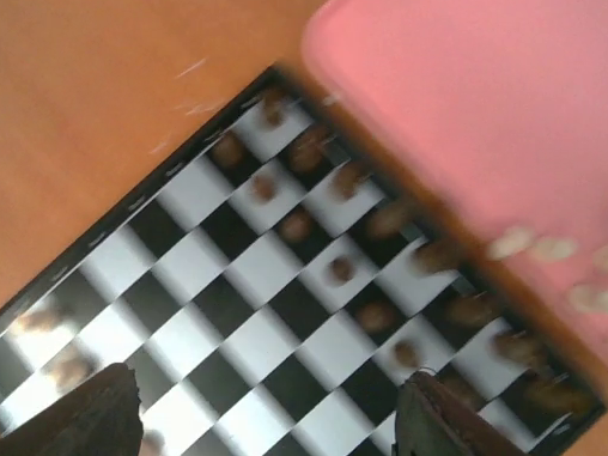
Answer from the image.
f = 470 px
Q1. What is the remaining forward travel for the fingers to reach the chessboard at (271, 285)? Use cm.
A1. 16.6 cm.

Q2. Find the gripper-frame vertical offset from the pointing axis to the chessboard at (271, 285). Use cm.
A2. Down by 8.0 cm.

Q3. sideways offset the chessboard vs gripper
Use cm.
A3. Left by 0.2 cm.

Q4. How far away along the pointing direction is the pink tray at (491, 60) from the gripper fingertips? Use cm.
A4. 24.9 cm.

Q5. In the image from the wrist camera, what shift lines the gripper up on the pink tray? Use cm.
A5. Right by 13.9 cm, up by 3.9 cm.

